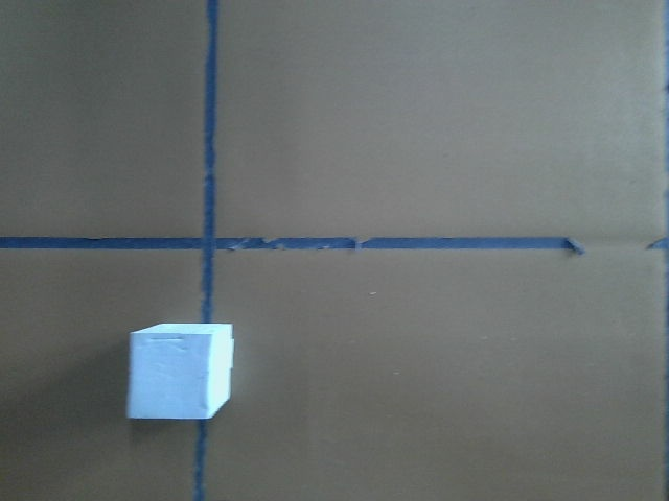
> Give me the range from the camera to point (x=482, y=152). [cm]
41.1 cm.
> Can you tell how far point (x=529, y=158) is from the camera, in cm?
41.1 cm.
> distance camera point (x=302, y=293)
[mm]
406 mm.
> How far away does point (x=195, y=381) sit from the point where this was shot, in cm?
34.3 cm.
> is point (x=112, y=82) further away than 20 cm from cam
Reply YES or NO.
YES.
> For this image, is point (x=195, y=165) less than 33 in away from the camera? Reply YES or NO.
YES.
